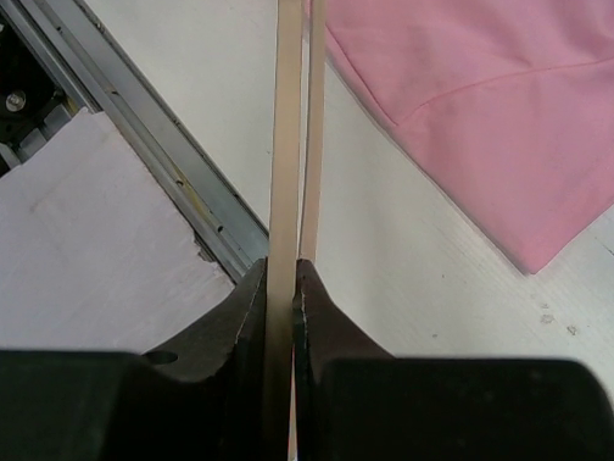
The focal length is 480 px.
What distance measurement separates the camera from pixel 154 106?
1.245 feet

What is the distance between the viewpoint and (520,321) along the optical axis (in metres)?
0.30

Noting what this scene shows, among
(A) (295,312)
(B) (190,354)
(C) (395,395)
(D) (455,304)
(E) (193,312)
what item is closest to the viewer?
(C) (395,395)

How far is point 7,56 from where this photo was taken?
1.339 feet

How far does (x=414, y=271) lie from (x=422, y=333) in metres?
0.04

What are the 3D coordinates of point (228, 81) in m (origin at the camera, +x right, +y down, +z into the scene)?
(-0.060, -0.115, 0.363)

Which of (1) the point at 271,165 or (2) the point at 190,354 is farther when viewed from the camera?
(1) the point at 271,165

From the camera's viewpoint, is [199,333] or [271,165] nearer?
[199,333]

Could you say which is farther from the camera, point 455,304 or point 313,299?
point 455,304

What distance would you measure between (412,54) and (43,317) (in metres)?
0.34

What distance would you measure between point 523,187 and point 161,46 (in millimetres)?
294

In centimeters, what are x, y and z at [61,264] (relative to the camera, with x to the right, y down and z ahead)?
(-19.5, 2.7, 37.7)

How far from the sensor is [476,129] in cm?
31.7

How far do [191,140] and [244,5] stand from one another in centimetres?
11.4

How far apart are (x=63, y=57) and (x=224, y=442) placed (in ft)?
1.43

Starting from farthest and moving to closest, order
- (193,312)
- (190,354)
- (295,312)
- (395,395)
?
(193,312)
(295,312)
(190,354)
(395,395)

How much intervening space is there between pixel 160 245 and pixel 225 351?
11.57 inches

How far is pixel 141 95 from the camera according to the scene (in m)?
0.38

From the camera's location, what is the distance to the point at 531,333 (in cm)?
29.5

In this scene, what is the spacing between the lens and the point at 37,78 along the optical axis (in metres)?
0.40

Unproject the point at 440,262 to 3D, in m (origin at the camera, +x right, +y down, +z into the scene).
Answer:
(0.087, 0.021, 0.312)

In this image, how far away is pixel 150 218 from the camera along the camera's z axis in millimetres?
363

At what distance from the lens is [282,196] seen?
120 mm
